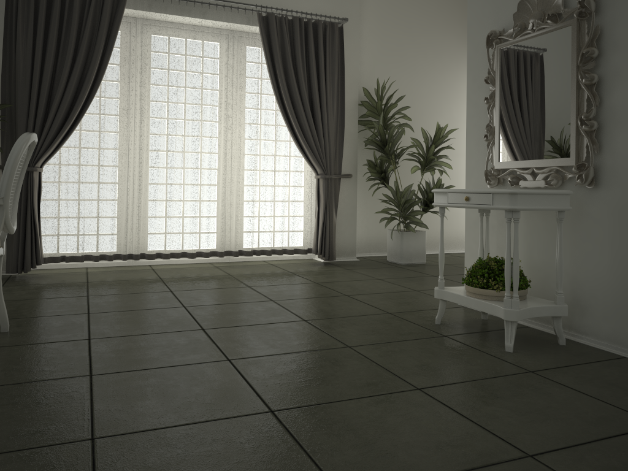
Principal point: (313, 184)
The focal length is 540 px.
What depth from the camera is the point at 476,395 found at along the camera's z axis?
82.5 inches

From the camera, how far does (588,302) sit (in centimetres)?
285

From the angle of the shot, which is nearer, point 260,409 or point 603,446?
point 603,446

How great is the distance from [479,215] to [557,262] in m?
0.64

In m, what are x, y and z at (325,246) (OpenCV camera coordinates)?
(0.12, 0.65, 5.61)

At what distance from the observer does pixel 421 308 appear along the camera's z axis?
3654 mm

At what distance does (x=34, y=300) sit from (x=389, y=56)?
4.74 meters

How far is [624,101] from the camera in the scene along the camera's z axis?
2680 millimetres

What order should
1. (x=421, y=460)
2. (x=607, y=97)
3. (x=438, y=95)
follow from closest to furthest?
1. (x=421, y=460)
2. (x=607, y=97)
3. (x=438, y=95)

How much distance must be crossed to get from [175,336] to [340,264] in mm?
3071

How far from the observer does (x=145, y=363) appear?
241 cm

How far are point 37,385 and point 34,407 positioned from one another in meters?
0.23

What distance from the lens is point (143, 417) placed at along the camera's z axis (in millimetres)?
1844

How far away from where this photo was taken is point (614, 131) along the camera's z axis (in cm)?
273

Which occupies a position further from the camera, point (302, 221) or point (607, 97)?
point (302, 221)

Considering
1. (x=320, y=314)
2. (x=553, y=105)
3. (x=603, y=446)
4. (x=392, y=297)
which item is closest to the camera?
(x=603, y=446)

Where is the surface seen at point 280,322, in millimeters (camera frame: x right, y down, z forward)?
(-197, 817, 3192)

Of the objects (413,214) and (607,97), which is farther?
(413,214)

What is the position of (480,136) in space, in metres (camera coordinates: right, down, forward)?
(1.12, -0.32, 3.65)

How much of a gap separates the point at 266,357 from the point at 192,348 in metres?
0.39

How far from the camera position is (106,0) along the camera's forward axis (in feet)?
16.0

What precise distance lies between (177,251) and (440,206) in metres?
3.01

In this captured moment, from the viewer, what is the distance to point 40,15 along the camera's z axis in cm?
467
